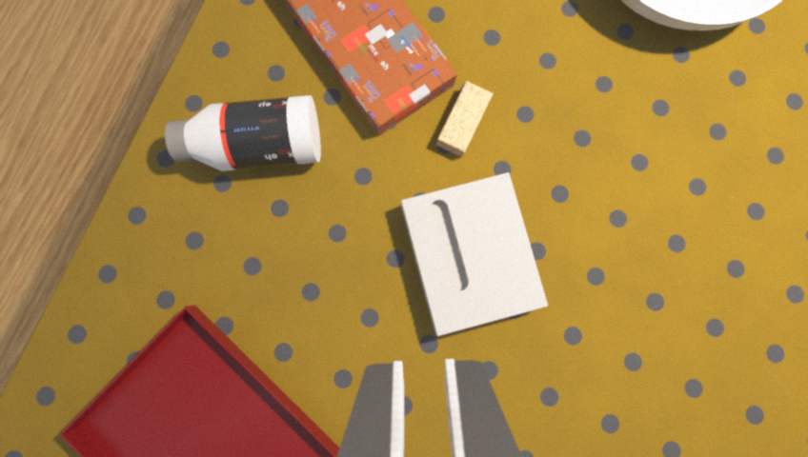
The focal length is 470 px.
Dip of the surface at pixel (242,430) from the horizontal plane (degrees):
0 deg
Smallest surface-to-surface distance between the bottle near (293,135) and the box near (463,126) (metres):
0.093 m
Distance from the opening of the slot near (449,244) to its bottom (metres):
0.009 m
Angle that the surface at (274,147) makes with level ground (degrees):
43 deg
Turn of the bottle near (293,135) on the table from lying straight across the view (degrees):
6 deg
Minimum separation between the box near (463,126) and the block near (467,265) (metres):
0.025 m
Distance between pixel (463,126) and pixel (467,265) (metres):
0.108 m
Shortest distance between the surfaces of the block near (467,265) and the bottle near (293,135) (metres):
0.070 m
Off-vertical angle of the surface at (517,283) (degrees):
90 deg
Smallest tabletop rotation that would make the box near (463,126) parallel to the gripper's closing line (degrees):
62 deg
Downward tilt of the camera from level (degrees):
84 deg
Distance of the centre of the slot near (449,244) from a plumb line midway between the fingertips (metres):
0.059 m
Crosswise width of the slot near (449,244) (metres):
0.014 m
